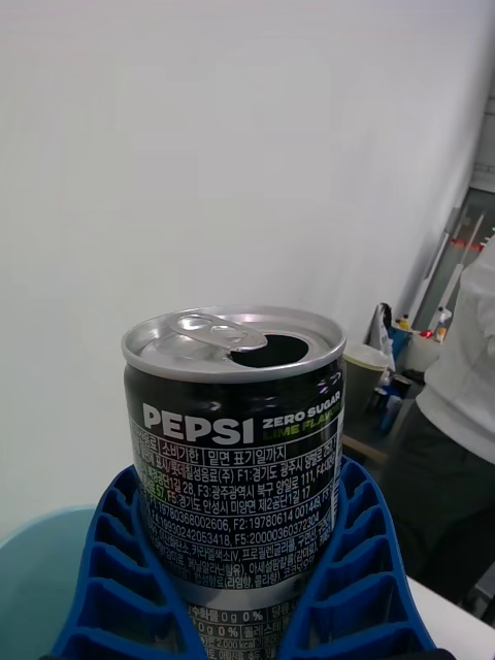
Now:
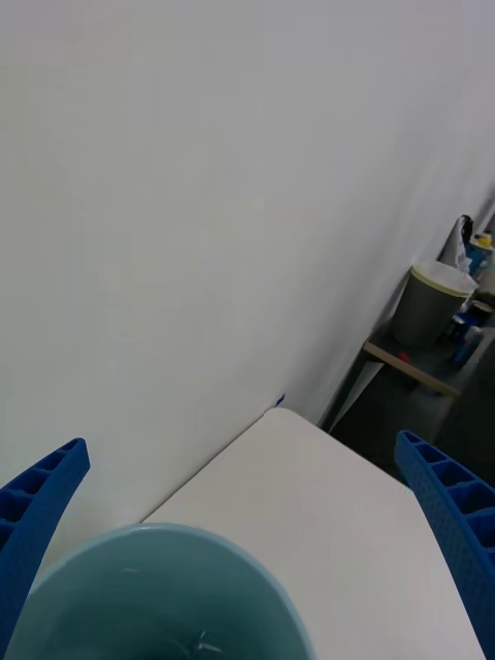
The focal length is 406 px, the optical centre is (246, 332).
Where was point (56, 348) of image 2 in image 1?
[31, 388]
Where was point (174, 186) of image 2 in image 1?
[115, 285]
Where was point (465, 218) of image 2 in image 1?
[384, 305]
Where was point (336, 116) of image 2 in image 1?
[233, 237]
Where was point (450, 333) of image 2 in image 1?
[375, 404]
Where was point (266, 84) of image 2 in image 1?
[176, 223]
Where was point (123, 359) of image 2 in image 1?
[76, 402]
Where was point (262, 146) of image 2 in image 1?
[176, 259]
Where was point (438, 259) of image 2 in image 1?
[366, 342]
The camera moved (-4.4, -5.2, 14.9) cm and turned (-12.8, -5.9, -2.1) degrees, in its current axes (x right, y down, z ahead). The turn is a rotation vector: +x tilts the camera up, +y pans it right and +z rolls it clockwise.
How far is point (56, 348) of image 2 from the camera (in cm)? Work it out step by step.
Match in image 1: (31, 388)
Lens distortion: small
Without the rotation = (31, 388) rotated by (12.8, 5.9, 2.1) degrees = (82, 290)
Parallax in y = 290 - 348 = -58 px
Pixels from centre = 290 - 332 = -42 px
Depth = (focal length * move down - pixels from centre * move ahead) / parallax = (406 * (-5.2) - (-42) * 14.9) / (-58) = (-2111.2 - (-625.8)) / (-58) = -1485.4 / (-58) = 25.6 cm
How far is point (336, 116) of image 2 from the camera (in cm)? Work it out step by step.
Match in image 1: (233, 237)
Lens distortion: small
Without the rotation = (233, 237) rotated by (12.8, 5.9, 2.1) degrees = (281, 134)
Parallax in x = 281 - 336 = -55 px
Pixels from centre = 281 - 246 = 35 px
Depth = (focal length * move right - pixels from centre * move ahead) / parallax = (406 * (-4.4) - 35 * 14.9) / (-55) = (-1786.4 - 521.5) / (-55) = -2307.9 / (-55) = 42.0 cm
